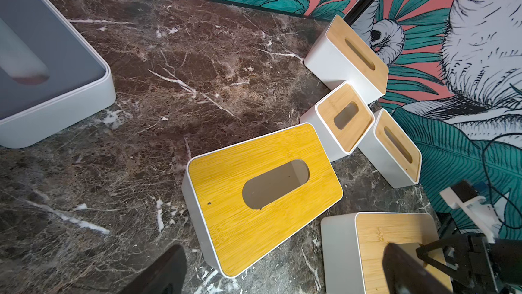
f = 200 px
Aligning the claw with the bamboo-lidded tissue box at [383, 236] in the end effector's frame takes 17cm right and 20cm down.
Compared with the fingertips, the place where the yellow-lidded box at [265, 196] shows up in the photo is higher.
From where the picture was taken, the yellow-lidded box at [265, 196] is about 25cm away.
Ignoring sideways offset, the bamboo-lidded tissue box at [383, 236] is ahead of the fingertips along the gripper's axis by 17cm.
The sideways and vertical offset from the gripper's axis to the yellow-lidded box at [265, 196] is 2cm left and 8cm down.
